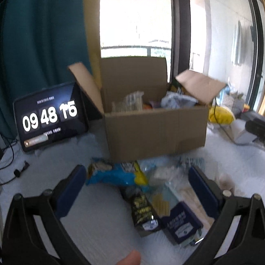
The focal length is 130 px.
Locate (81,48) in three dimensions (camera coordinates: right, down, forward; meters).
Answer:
(-0.160, -0.256, 0.295)

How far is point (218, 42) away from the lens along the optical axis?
138.4 cm

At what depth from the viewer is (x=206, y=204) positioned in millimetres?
66

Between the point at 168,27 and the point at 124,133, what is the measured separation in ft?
7.08

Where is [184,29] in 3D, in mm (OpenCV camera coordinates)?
(223, -446, 369)

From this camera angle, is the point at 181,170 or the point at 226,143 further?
the point at 226,143

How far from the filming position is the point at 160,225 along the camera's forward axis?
0.16 metres

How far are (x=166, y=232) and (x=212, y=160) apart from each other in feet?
0.75

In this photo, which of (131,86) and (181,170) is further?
(131,86)

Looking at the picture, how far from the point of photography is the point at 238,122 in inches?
12.06

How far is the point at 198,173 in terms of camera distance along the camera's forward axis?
0.09 m

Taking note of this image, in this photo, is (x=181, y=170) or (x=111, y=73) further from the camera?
(x=111, y=73)

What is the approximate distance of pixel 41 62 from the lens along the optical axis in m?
0.28

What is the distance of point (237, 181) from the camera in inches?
8.61

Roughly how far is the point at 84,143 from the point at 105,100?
0.575ft

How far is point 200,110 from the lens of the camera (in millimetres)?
272

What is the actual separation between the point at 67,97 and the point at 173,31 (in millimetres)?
524
